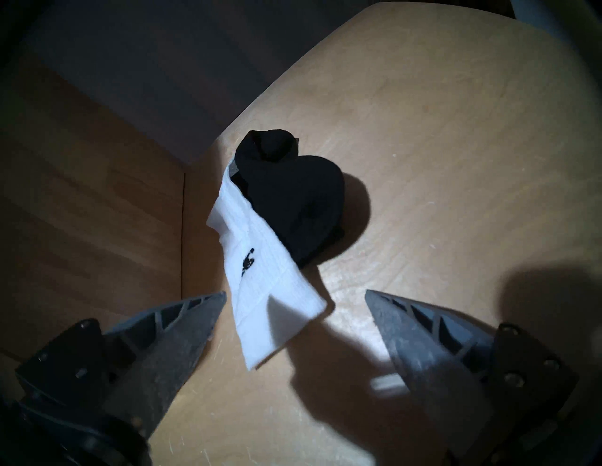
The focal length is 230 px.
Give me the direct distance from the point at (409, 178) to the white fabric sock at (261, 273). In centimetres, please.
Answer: Roughly 11cm.
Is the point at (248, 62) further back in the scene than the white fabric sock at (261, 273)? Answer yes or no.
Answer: yes
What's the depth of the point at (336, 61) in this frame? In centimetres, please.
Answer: 26cm or so.
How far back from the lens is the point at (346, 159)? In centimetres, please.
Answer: Estimated at 18cm.
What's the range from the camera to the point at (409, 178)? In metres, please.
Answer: Approximately 0.14m.
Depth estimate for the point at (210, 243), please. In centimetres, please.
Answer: Somewhere near 24cm.
